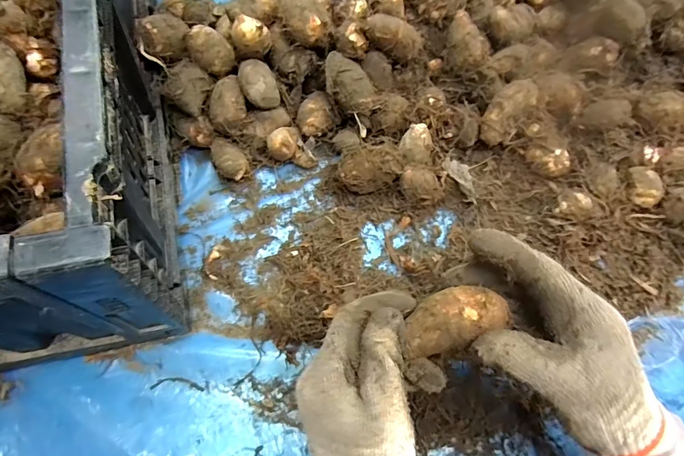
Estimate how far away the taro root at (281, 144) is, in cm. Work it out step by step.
Opposite edges: (283, 126), (283, 162)
Physical size ≈ 3.5 cm
Size in pixels = 162 - 126 = 36 px
Focal length ≈ 410 px
Depth = focal length × physical size / size in pixels = 410 × 3.5 / 36 = 39.9 cm
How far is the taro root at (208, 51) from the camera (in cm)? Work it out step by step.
Opposite edges: (188, 31), (232, 68)
Physical size ≈ 5.5 cm
Size in pixels = √((232 - 188)² + (68 - 31)²) = 57 px
Depth = focal length × physical size / size in pixels = 410 × 5.5 / 57 = 39.6 cm
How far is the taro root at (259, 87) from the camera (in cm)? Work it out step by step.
Opposite edges: (248, 59), (270, 109)
Physical size ≈ 5.2 cm
Size in pixels = √((270 - 248)² + (109 - 59)²) = 55 px
Depth = focal length × physical size / size in pixels = 410 × 5.2 / 55 = 38.8 cm
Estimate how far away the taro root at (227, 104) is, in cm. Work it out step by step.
Opposite edges: (229, 75), (229, 134)
Physical size ≈ 5.7 cm
Size in pixels = 134 - 75 = 59 px
Depth = focal length × physical size / size in pixels = 410 × 5.7 / 59 = 39.6 cm
